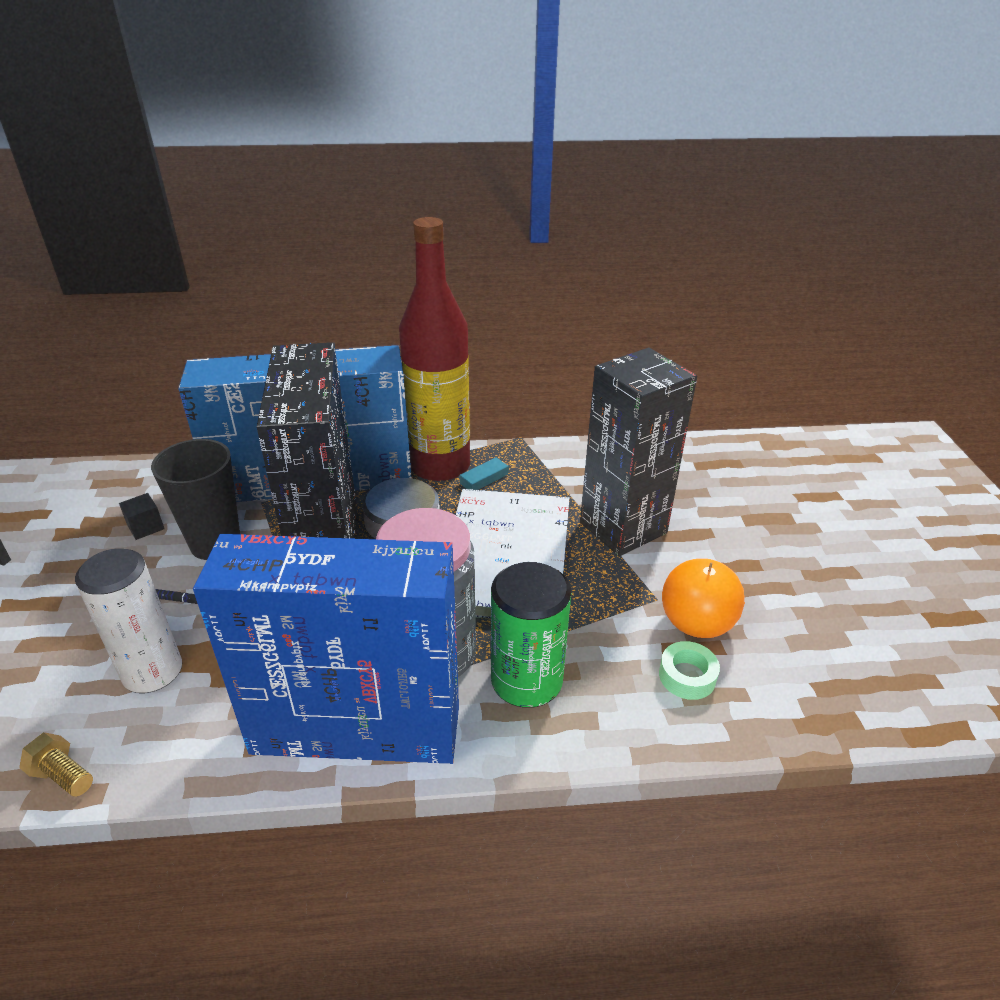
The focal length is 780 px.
Query: For this photo, is the can at column 129, row 619 or the spot at column 333, row 998 closer to the camera?
A. the spot at column 333, row 998 B. the can at column 129, row 619
Result: B.
Query: Pick the nearer of the box at column 336, row 645 and the bottle at column 435, row 364.
A. the bottle B. the box
Result: B.
Query: The can at column 129, row 619 is how far from the bottle at column 435, row 364?
A. 39.9 centimetres B. 68.8 centimetres C. 13.4 centimetres D. 23.1 centimetres
Result: A.
Query: Is the camera more than 79 centimetres away from the spot at column 113, row 875?
A. Yes B. No
Result: A.
